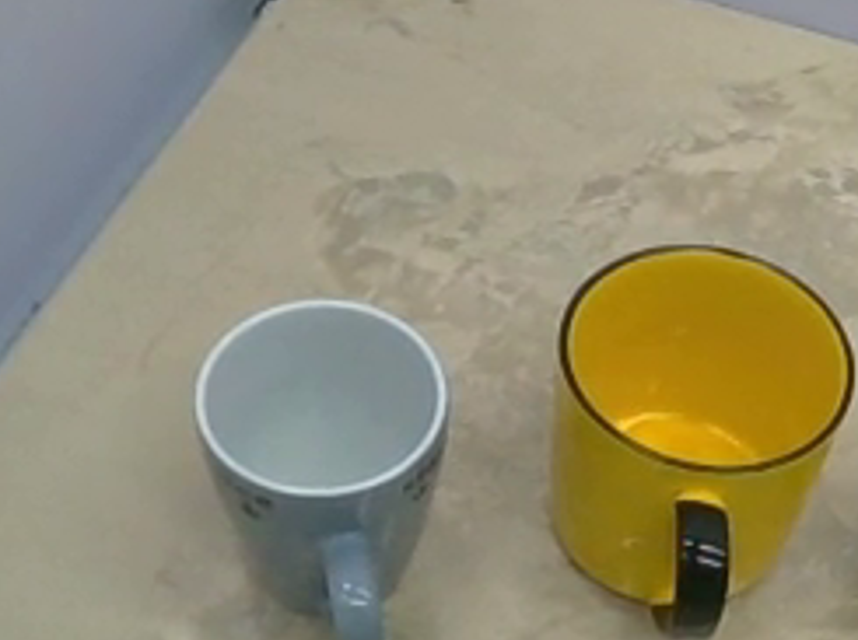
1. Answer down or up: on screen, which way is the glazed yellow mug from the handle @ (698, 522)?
up
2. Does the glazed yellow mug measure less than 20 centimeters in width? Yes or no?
Yes.
